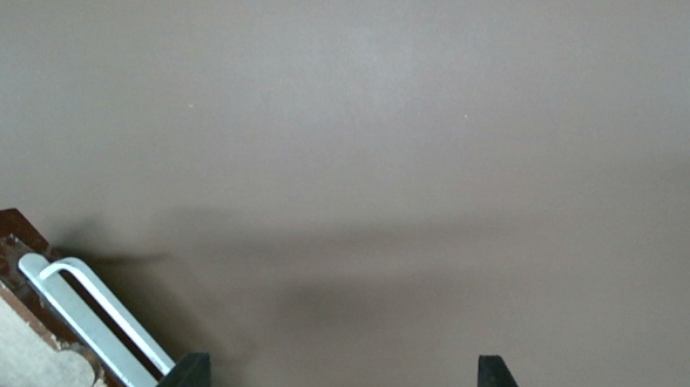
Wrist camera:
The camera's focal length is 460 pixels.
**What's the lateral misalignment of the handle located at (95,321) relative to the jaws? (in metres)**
left: 0.237 m

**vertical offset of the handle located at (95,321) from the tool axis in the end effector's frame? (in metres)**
down: 0.102 m

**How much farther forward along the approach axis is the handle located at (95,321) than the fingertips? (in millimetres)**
230 mm

